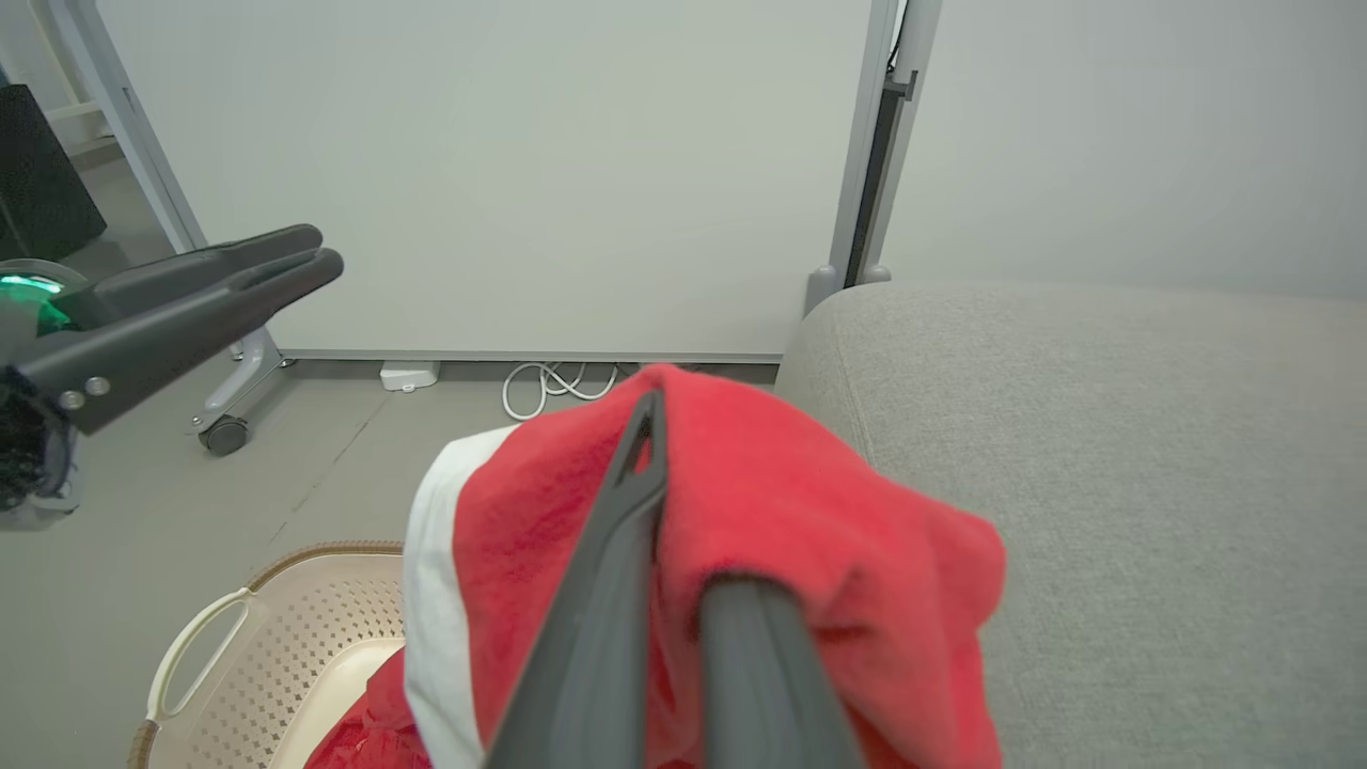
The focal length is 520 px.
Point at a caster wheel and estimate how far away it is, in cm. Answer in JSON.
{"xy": [223, 433], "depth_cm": 79.1}
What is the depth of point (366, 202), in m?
0.737
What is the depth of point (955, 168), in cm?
67.8
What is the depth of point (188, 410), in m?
0.891
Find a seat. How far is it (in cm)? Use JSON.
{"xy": [1122, 449], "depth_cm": 29.0}
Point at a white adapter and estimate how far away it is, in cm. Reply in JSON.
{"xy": [409, 375], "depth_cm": 92.5}
